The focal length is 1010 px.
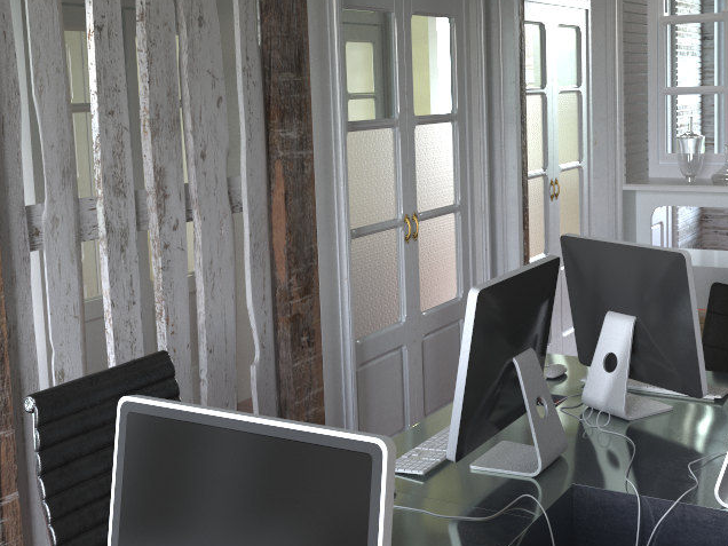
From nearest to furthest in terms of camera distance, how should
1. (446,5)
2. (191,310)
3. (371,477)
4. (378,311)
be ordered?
(371,477), (378,311), (446,5), (191,310)

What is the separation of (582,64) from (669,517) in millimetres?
3931

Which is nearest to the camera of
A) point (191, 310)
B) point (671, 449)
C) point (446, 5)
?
point (671, 449)

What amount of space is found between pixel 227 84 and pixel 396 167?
157 centimetres

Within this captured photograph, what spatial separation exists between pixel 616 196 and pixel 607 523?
2346 millimetres

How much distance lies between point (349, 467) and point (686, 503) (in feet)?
3.84

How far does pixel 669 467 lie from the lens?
8.03 feet

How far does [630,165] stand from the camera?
4.45 m

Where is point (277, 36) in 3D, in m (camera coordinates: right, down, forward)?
(-0.29, -0.79, 3.35)

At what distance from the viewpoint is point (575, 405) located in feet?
9.62

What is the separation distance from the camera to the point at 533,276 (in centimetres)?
250

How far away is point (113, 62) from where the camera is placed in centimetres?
284

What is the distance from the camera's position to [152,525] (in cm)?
155

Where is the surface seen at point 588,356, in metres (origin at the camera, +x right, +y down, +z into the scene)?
(0.68, 0.25, 3.05)

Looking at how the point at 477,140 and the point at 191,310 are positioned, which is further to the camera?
the point at 191,310

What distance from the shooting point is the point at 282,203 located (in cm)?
345

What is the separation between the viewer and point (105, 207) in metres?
2.86

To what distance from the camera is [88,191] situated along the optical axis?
19.2 ft

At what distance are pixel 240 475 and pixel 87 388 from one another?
106cm

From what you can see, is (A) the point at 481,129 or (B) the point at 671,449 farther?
(A) the point at 481,129

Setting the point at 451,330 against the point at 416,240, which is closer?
the point at 416,240

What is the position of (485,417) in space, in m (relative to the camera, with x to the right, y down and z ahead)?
(0.29, 0.34, 2.41)

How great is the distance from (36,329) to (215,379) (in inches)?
61.3
